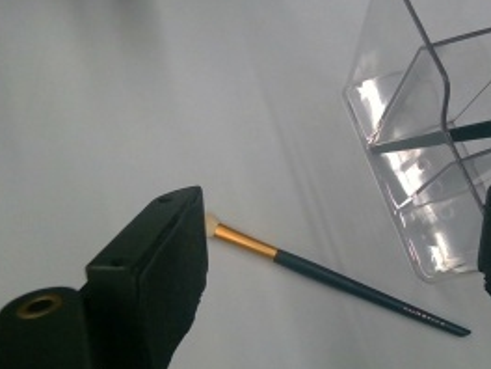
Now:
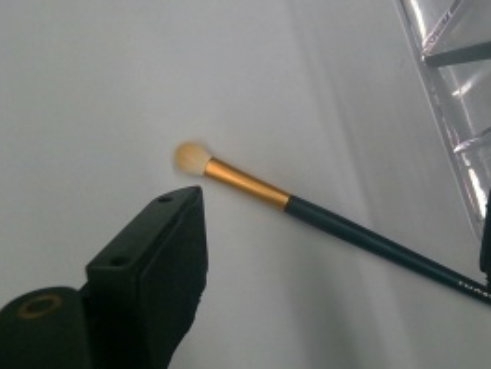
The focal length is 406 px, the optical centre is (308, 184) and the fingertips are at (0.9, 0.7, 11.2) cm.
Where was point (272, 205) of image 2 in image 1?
[264, 257]
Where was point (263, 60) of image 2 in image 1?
[253, 152]
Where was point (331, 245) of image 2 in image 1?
[310, 286]
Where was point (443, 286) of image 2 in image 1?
[393, 312]
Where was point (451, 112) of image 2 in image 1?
[390, 184]
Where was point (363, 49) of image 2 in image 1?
[326, 142]
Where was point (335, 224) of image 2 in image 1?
[313, 270]
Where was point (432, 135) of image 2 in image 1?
[378, 201]
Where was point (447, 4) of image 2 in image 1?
[382, 110]
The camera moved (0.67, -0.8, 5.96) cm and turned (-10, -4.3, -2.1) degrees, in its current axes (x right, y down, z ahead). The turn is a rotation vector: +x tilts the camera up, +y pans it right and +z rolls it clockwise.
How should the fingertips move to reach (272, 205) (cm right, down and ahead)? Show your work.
In image 1: (264, 257)
Lens distortion: small
With the camera's turn undone = (264, 257) rotated by (10, 4.3, 2.1) degrees = (294, 184)
Parallax in x = 294 - 272 = 22 px
Pixels from centre = 294 - 308 = -14 px
Depth = (focal length × move right - pixels from centre × move ahead) / parallax = (406 × 0.67 - (-14) × 5.96) / 22 = (272.02 - (-83.44)) / 22 = 355.46 / 22 = 16.2 cm
Right of the camera = (x - centre x) × depth / focal length = (272 - 308) × 16.2 / 406 = -1.4 cm
Down from the camera = (y - centre y) × depth / focal length = (205 - 184) × 16.2 / 406 = 0.8 cm
Offset = (right, down, depth) - fingertips = (-1.4, 0.8, 16.2) - (0.9, 0.7, 11.2) = (-2.3, 0.1, 5.0) cm
Between the fingers? no
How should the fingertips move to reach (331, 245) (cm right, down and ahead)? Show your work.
In image 1: (310, 286)
Lens distortion: small
With the camera's turn undone = (310, 286) rotated by (10, 4.3, 2.1) degrees = (338, 214)
Parallax in y = 214 - 245 = -31 px
Pixels from centre = 214 - 184 = 30 px
Depth = (focal length × move down - pixels from centre × move ahead) / parallax = (406 × (-0.8) - 30 × 5.96) / (-31) = (-324.8 - 178.8) / (-31) = -503.6 / (-31) = 16.2 cm
Right of the camera = (x - centre x) × depth / focal length = (331 - 308) × 16.2 / 406 = 0.9 cm
Down from the camera = (y - centre y) × depth / focal length = (245 - 184) × 16.2 / 406 = 2.4 cm
Offset = (right, down, depth) - fingertips = (0.9, 2.4, 16.2) - (0.9, 0.7, 11.2) = (0.0, 1.7, 5.0) cm
Between the fingers? no
